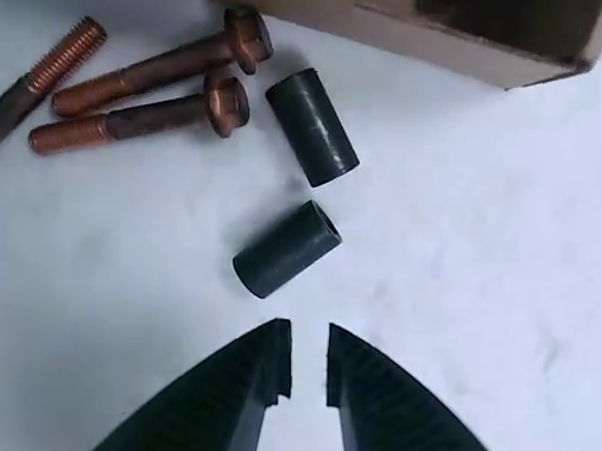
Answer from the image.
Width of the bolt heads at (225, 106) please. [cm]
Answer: 1.3 cm.
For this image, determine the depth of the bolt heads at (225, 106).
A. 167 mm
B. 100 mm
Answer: A.
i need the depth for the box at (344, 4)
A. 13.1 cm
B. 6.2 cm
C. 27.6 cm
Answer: A.
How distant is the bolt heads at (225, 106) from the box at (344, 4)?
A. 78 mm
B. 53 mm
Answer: B.
